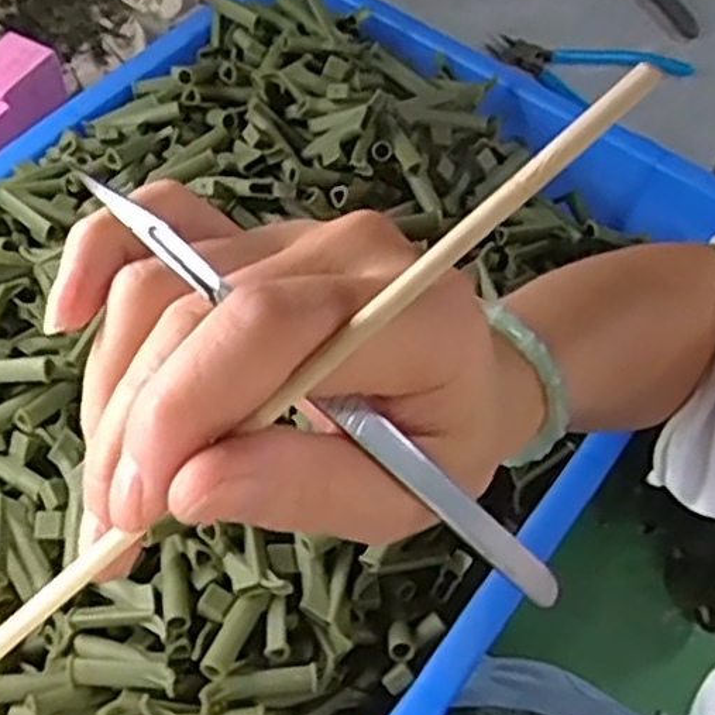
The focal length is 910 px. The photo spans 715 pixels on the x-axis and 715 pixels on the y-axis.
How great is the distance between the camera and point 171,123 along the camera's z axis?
51.8 centimetres

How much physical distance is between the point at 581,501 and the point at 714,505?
57 millimetres

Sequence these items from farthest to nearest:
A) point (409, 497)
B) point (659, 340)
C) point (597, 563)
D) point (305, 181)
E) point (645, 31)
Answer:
point (597, 563) → point (645, 31) → point (305, 181) → point (659, 340) → point (409, 497)

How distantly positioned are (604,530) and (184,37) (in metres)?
0.94

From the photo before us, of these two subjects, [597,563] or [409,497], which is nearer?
[409,497]

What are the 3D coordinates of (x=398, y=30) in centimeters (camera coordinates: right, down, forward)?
(2.8, -22.1, 61.0)

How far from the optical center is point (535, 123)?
591 millimetres

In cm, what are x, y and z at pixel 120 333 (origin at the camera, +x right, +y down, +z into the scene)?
(-4.9, -0.5, 18.6)

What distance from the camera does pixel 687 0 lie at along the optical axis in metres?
0.77

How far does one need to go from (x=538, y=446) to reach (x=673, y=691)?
1.06 meters

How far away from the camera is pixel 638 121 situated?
70.0cm

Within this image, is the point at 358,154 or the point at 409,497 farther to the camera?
the point at 358,154

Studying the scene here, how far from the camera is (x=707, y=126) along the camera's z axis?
0.71 m

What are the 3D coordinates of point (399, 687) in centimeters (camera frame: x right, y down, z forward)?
(1.7, 13.6, 38.5)

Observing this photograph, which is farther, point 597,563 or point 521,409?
point 597,563

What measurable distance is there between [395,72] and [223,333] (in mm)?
435

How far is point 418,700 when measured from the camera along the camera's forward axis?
1.244ft

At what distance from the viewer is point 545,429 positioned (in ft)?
0.92

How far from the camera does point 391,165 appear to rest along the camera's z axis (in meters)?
0.51

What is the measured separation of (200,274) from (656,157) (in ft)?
1.48

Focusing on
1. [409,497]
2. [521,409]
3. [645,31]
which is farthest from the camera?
[645,31]

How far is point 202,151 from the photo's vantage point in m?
0.49

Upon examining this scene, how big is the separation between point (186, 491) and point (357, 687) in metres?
0.27
